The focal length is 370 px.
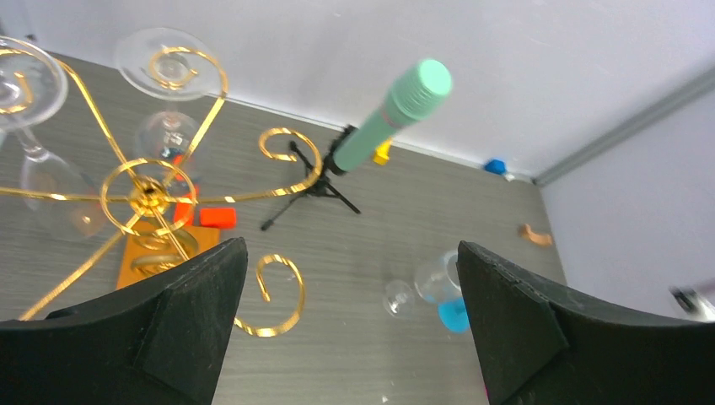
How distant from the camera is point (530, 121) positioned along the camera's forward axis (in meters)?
0.816

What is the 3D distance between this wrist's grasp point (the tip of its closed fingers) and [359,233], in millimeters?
539

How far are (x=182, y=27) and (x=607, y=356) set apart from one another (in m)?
0.687

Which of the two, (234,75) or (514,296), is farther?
(234,75)

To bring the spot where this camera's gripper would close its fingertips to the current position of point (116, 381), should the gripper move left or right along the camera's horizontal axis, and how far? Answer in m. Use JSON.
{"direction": "left", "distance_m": 0.044}

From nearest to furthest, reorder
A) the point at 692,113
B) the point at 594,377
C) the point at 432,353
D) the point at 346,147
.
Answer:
the point at 594,377, the point at 346,147, the point at 432,353, the point at 692,113

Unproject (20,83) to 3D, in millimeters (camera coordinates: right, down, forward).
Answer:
(-207, -74, 222)

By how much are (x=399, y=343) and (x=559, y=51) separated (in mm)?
591

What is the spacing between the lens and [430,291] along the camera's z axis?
559 mm

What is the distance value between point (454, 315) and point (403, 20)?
531 mm

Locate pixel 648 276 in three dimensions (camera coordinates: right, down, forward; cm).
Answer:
(60.1, 15.0, 74.4)

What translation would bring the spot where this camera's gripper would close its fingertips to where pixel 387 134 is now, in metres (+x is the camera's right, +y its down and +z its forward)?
(0.035, -0.090, 0.232)

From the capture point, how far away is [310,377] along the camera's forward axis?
0.538 metres

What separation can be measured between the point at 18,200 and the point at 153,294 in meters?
0.565

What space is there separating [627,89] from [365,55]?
0.545m

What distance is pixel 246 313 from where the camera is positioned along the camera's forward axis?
540 mm

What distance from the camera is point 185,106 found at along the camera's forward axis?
0.651 m

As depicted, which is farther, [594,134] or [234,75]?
[594,134]

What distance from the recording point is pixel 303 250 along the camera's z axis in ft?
2.048

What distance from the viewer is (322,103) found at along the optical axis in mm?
743

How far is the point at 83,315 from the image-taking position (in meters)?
0.074

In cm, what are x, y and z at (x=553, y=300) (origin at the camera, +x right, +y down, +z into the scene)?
(4.6, 2.3, 8.4)

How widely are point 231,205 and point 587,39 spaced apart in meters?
0.676

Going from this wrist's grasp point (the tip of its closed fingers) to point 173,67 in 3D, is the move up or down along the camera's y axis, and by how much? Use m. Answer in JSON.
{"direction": "up", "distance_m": 0.119}

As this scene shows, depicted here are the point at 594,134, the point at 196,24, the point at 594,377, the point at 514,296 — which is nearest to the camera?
the point at 594,377

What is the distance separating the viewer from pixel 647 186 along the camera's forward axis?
0.777m

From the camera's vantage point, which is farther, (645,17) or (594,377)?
(645,17)
